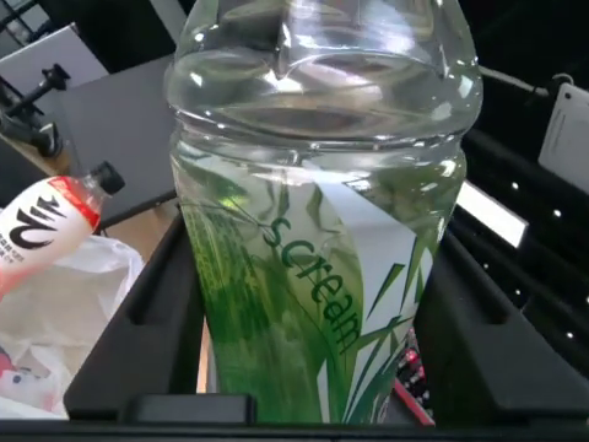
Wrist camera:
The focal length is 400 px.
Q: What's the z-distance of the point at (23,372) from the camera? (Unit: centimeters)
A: 36.5 cm.
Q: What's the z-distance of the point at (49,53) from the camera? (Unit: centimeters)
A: 120.4 cm.
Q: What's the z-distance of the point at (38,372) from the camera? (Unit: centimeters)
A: 37.8 cm.
